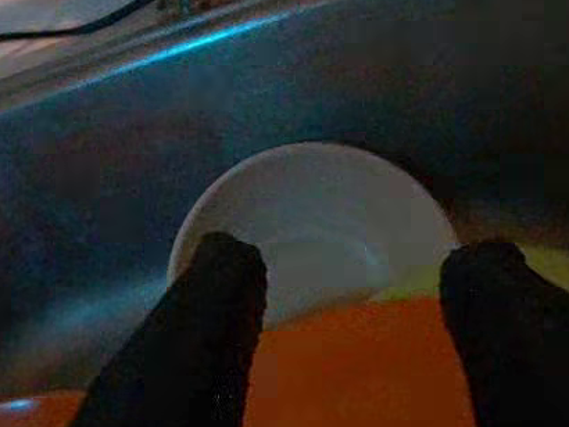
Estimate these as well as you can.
i need the depth for the spot at (14, 135)
Answer in inches. No need to be exact.
Answer: Roughly 13 inches.
Find a bowl and give the pixel.
Answer: (315, 214)
